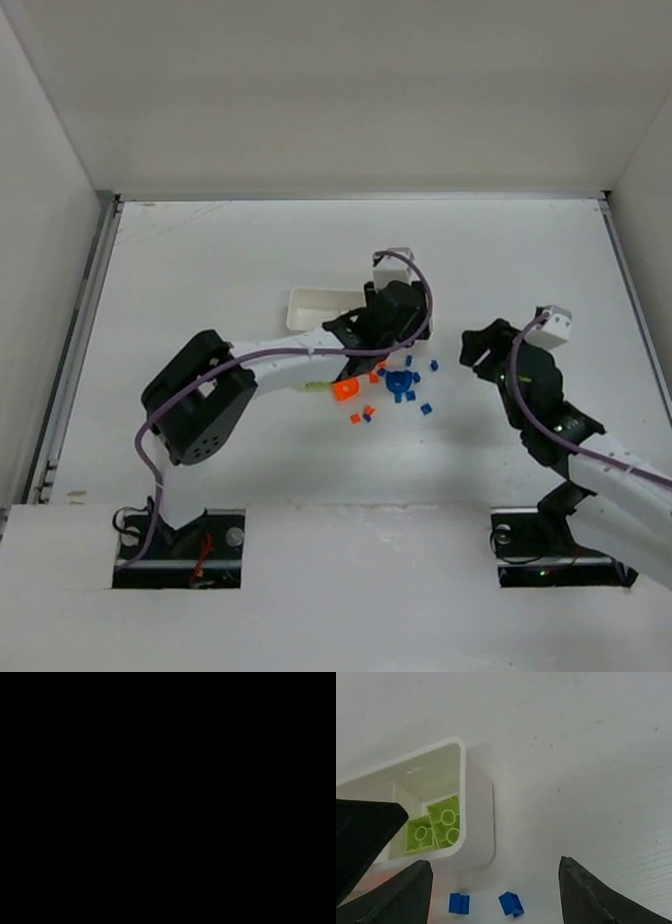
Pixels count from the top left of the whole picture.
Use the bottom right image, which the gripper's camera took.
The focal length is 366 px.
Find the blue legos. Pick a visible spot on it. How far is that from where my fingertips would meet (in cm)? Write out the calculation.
Where the fingertips would meet: pixel (494, 866), depth ≈ 14.9 cm
Blue legos: pixel (510, 905), depth ≈ 27.1 cm
Forward = object depth − fingertip depth = 27.1 − 14.9 = 12.2 cm
Right of the fingertips ≈ 0.8 cm
Down from the fingertips ≈ 4.4 cm
Total distance = √(forward² + right² + down²) = √(12.2² + 0.8² + 4.4²) = 13.0 cm
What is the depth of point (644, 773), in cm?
27.0
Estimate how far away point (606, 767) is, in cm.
28.6
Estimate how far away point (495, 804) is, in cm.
32.5
